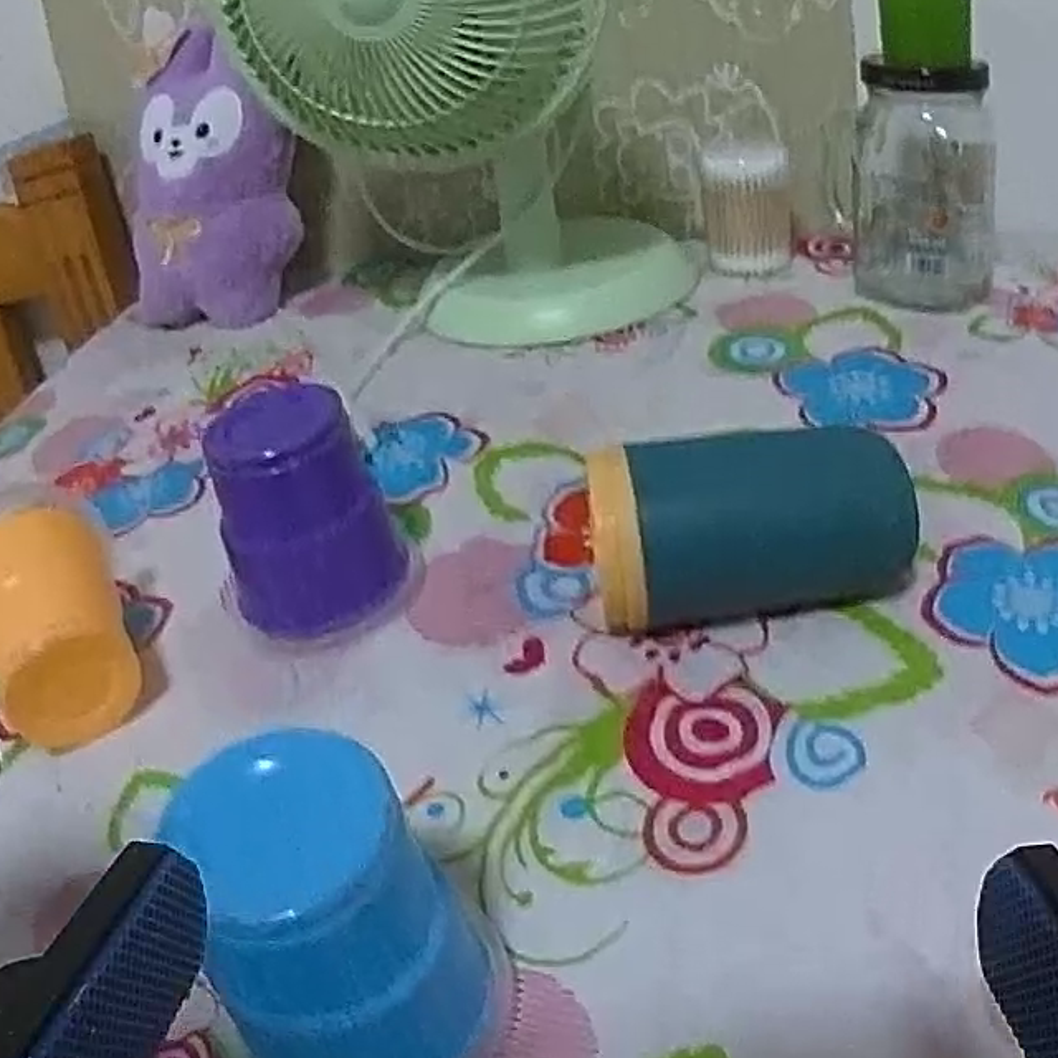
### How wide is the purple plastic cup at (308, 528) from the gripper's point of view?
59mm

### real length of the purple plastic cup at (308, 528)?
93mm

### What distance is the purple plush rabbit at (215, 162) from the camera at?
606mm

